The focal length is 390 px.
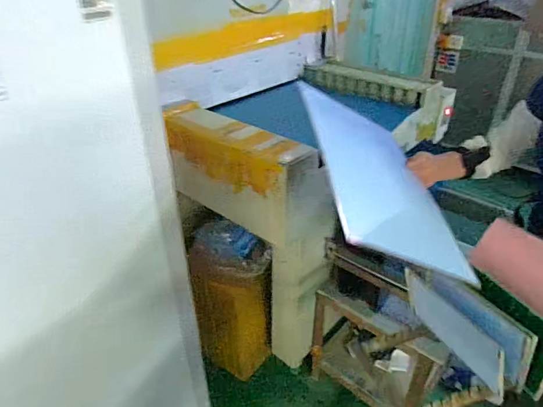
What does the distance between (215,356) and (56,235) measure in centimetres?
100.8

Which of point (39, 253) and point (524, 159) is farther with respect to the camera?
point (524, 159)

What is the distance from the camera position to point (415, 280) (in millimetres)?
807

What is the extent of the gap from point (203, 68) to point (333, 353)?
115.2cm

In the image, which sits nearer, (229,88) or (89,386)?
(89,386)

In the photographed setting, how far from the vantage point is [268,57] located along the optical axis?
5.222ft

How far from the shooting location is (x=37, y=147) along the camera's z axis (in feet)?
1.929

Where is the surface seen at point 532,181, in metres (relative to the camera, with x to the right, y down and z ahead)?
(0.667, -0.057, 1.005)

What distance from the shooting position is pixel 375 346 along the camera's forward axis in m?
1.429

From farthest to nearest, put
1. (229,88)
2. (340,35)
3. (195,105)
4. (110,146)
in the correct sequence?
(340,35) > (229,88) > (195,105) > (110,146)

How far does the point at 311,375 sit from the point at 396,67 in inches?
74.85

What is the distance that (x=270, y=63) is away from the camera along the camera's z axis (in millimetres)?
1623

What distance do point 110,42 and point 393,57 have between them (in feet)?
7.005

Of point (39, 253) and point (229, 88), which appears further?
point (229, 88)

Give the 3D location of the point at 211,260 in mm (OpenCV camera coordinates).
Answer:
(-214, 205, 1410)

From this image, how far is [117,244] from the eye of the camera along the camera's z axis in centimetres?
74.6

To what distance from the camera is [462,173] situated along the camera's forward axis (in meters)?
1.015

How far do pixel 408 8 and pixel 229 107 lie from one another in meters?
1.421

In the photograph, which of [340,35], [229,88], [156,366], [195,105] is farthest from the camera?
[340,35]

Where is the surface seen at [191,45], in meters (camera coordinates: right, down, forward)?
(-0.264, -0.521, 1.298)

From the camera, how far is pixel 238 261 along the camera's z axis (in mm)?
1381

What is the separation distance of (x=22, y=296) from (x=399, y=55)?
7.909ft

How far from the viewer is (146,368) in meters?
0.905
